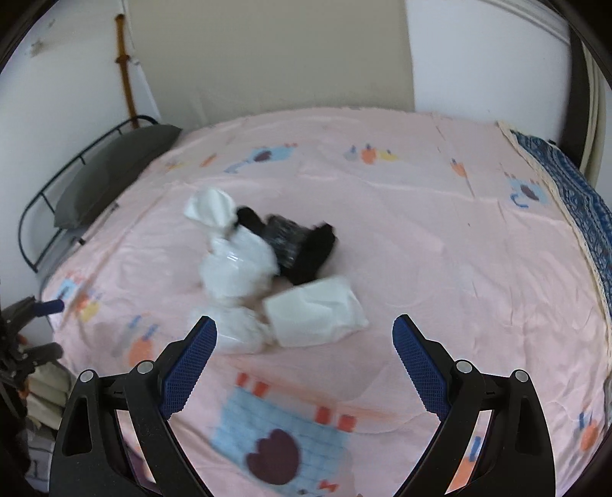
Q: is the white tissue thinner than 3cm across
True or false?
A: False.
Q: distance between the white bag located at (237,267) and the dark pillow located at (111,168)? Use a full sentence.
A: Taking depth into account, the white bag and the dark pillow are 69.5cm apart.
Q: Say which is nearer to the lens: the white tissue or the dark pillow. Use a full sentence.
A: Of the white tissue and the dark pillow, the camera is closer to the white tissue.
